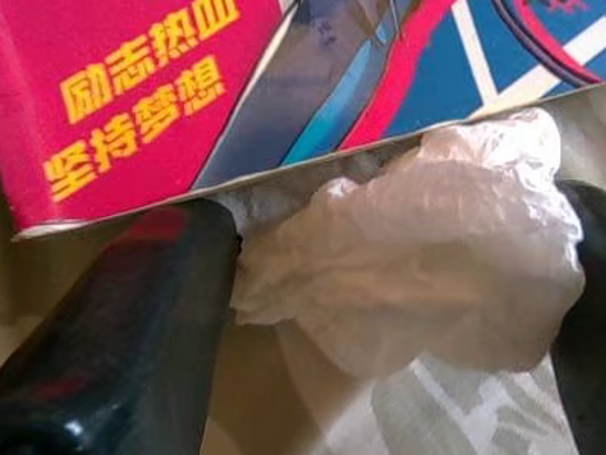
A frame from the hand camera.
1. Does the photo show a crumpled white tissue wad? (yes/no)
yes
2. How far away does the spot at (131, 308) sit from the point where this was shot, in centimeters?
6.4 cm
